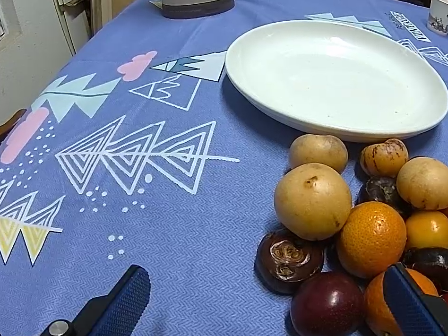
open gripper how much for the heaped fruit located at (312, 196)?
Somewhere near 4 centimetres.
Tell me how far into the scene the white plate sits, measured from the camera.
33 centimetres.
Say the depth of the paper cup.
Roughly 47 centimetres.
Measure how far the white plate located at (319, 77) and the paper cup located at (443, 11) are from each other.
Roughly 43 centimetres in a straight line.
I want to know how far the heaped fruit located at (312, 196) is from the camera.
It's about 16 centimetres away.
The orange fruit located at (372, 237) — depth?
16 centimetres or so.
